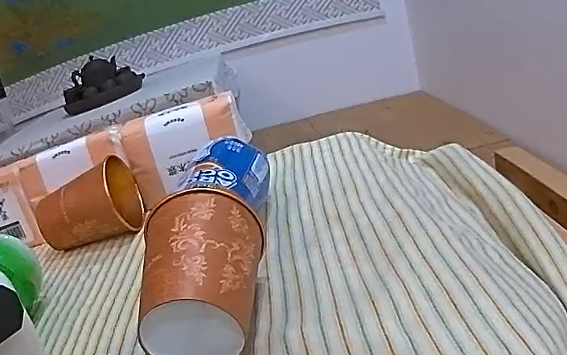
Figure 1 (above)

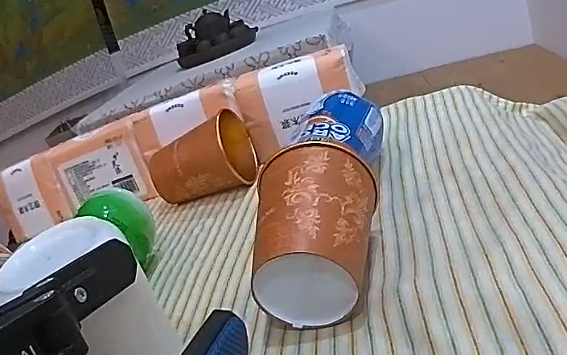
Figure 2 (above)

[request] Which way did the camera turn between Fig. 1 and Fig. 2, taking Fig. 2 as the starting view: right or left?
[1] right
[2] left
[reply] 1
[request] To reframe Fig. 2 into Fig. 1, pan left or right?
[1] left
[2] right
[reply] 2
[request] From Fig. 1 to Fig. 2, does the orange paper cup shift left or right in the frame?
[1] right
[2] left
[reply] 1
